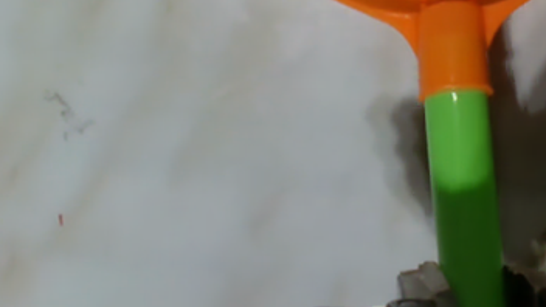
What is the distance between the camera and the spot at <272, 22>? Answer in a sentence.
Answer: The spot at <272, 22> lies at roughly 269 millimetres from the camera.
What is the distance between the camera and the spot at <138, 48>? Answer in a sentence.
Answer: The spot at <138, 48> lies at roughly 286 millimetres from the camera.
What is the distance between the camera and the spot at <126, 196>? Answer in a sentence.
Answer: The spot at <126, 196> lies at roughly 311 millimetres from the camera.
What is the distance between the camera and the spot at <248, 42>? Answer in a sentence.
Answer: The spot at <248, 42> lies at roughly 274 millimetres from the camera.
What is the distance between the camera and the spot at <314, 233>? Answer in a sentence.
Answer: The spot at <314, 233> lies at roughly 294 millimetres from the camera.
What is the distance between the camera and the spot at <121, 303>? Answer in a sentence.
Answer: The spot at <121, 303> lies at roughly 330 millimetres from the camera.
